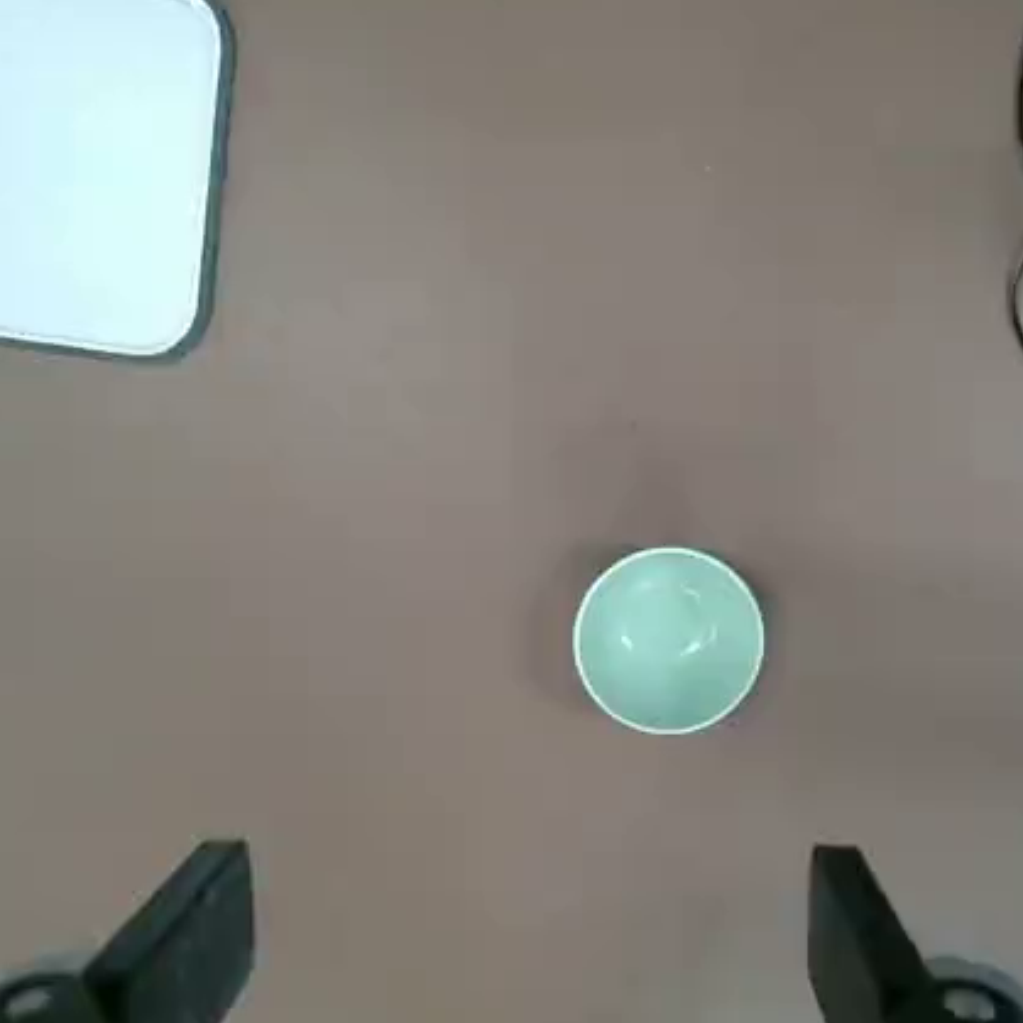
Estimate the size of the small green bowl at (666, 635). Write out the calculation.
Physical size ≈ 12.4 cm
Edge pixels: (573, 641), (764, 641)
Apparent size = 764 - 573 = 191 px
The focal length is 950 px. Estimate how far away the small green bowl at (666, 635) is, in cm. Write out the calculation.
Depth = focal length × physical size / apparent size = 950 × 12.4 / 191 = 61.7 cm
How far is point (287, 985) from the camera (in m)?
0.68
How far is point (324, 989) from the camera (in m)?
0.68
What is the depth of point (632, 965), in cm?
68.1
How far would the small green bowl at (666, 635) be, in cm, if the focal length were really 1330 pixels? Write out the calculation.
Depth = focal length × physical size / apparent size = 1330 × 12.4 / 191 = 86.3 cm
